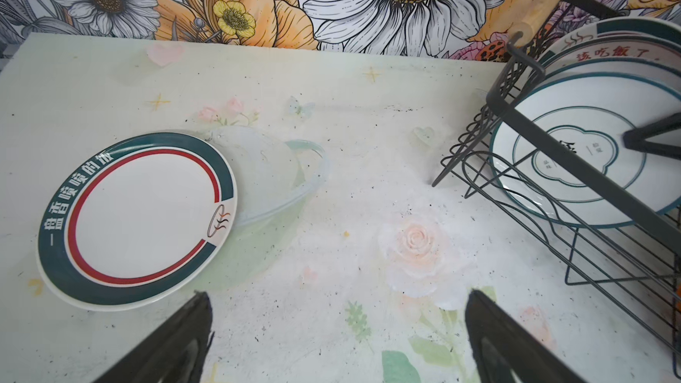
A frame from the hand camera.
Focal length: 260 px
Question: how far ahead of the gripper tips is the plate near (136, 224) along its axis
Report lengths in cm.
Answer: 15.9

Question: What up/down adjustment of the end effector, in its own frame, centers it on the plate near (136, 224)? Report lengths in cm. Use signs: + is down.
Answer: 9.2

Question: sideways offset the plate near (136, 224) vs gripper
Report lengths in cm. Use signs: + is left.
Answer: 21.4

